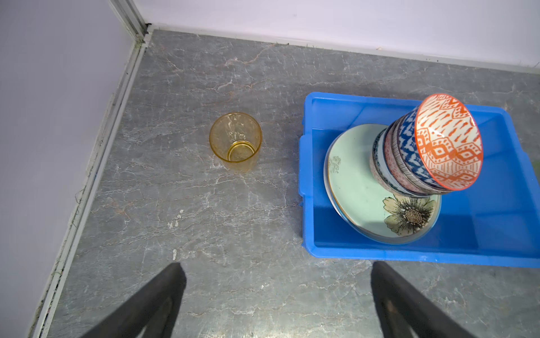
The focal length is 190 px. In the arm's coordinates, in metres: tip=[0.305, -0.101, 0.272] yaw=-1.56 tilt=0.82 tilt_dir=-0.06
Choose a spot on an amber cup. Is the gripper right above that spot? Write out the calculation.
Amber cup: at (235, 131)
Going straight down, the gripper lands at: (261, 251)
Offset right in the image ≈ -0.052 m
Offset up in the image ≈ 0.198 m
Image right, in the arm's axes = (cos(yaw), sin(yaw)) = (cos(-1.56), sin(-1.56)) = (0.011, -1.000)
Image up, in the arm's axes = (-sin(yaw), cos(yaw)) = (1.000, 0.011)
Move = offset right × image right + offset up × image up = -0.052 × (0.011, -1.000) + 0.198 × (1.000, 0.011) = (0.197, 0.054) m
Goal = tip + move = (0.305, -0.101) + (0.197, 0.054) = (0.502, -0.047) m
Length of the move = √(0.197² + 0.054²) = 0.204 m
Lined up (within 0.02 m)? 0.204 ≥ 0.02, so no
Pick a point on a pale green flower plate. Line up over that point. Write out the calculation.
Pale green flower plate: at (392, 218)
Going straight down, the gripper lands at: (261, 251)
Offset right in the image ≈ 0.226 m
Offset up in the image ≈ 0.048 m
Image right, in the arm's axes = (cos(yaw), sin(yaw)) = (cos(-1.56), sin(-1.56)) = (0.011, -1.000)
Image up, in the arm's axes = (-sin(yaw), cos(yaw)) = (1.000, 0.011)
Move = offset right × image right + offset up × image up = 0.226 × (0.011, -1.000) + 0.048 × (1.000, 0.011) = (0.050, -0.225) m
Goal = tip + move = (0.305, -0.101) + (0.050, -0.225) = (0.355, -0.326) m
Length of the move = √(0.050² + (-0.225)²) = 0.230 m
Lined up already (within 0.02 m)? 0.230 ≥ 0.02, so no
